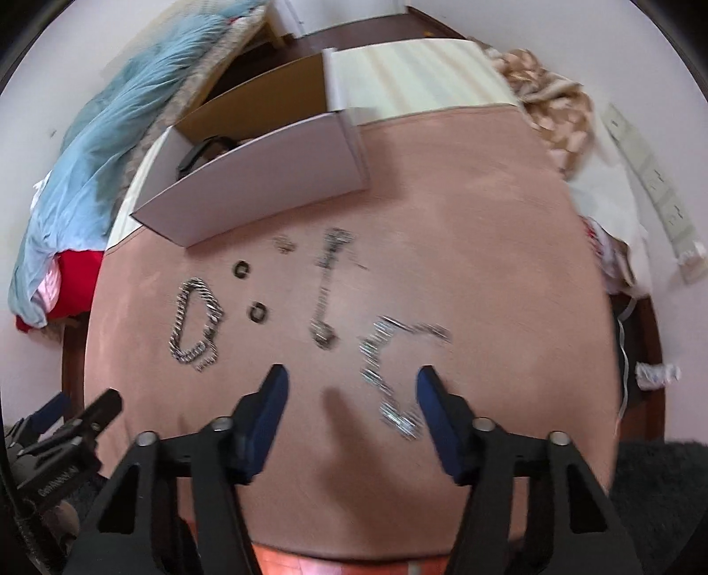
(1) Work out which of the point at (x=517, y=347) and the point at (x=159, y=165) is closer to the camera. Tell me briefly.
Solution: The point at (x=517, y=347) is closer.
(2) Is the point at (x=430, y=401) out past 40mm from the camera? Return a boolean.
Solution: True
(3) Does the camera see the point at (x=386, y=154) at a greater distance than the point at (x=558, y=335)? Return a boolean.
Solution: True
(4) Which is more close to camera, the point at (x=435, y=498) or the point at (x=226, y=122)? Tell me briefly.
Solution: It looks like the point at (x=435, y=498) is nearer.
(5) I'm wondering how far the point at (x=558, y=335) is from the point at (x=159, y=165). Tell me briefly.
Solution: I get 333mm.
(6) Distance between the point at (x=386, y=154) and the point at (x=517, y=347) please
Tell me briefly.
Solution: The distance is about 164mm.
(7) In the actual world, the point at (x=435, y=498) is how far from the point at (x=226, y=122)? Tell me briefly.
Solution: About 346mm apart.
